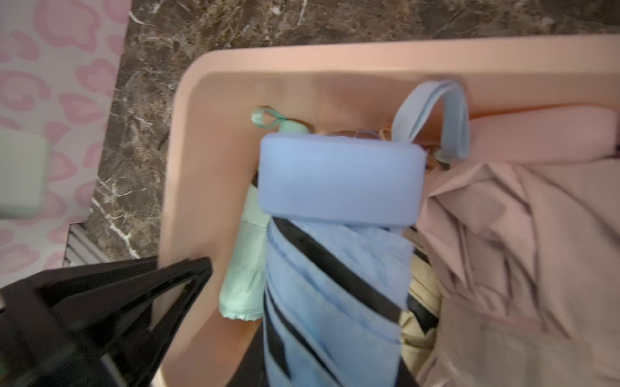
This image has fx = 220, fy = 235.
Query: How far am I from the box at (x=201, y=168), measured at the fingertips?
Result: roughly 116 millimetres
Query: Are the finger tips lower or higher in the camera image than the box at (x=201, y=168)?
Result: lower
